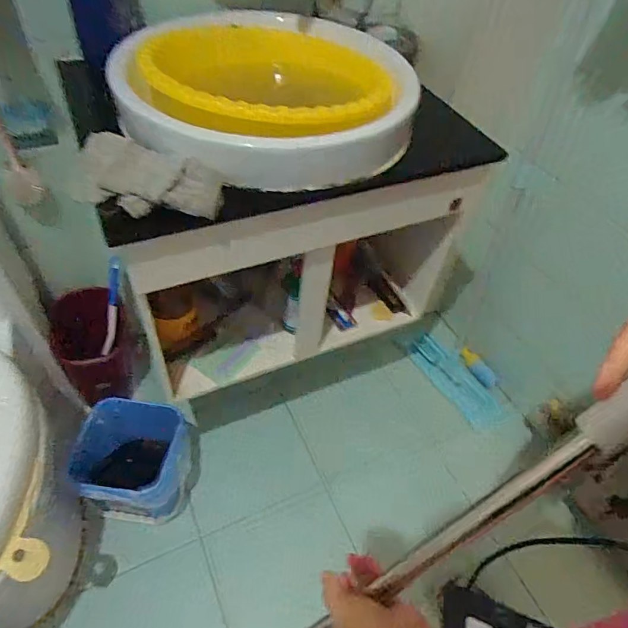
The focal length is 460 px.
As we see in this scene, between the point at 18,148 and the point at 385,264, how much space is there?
740 mm

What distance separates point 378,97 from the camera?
2.110ft

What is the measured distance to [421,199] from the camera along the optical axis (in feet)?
2.352

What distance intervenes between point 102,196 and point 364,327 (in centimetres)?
62.3

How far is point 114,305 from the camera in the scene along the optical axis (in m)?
1.094

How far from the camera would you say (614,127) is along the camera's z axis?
2.799 feet

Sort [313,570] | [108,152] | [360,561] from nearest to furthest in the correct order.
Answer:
[360,561] < [108,152] < [313,570]

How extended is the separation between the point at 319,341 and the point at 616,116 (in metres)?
0.694

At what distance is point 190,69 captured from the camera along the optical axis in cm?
82.5

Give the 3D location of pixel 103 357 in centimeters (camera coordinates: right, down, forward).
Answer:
(-47.8, 9.8, 104.8)

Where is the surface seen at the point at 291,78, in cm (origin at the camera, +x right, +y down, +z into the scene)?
(-4.1, -42.0, 82.1)

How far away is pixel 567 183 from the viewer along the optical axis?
99.8 cm

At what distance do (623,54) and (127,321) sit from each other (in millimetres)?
1166

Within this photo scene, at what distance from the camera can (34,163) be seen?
85.9 centimetres

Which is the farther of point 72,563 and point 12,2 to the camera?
point 72,563

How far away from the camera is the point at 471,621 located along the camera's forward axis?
29.0 cm

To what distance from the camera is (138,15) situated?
719mm

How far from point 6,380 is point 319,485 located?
2.260 ft

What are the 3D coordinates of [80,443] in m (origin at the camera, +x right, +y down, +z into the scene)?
(-0.514, 0.285, 1.015)

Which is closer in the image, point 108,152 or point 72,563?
point 108,152

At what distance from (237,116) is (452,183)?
0.352 meters

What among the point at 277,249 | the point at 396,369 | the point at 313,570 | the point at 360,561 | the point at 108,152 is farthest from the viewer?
the point at 396,369

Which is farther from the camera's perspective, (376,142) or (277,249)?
(277,249)
